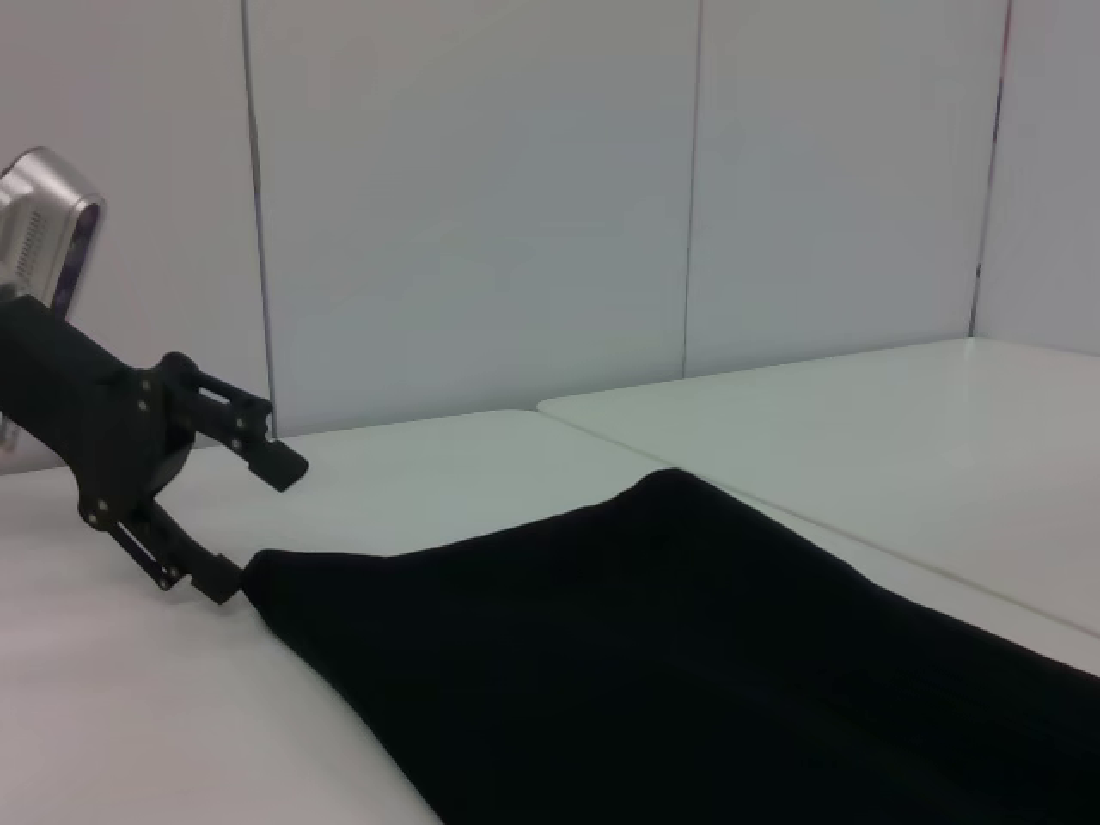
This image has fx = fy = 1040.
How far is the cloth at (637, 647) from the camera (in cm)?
43.3
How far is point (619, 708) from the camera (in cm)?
39.0
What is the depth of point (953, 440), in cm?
77.7
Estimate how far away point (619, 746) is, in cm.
36.7
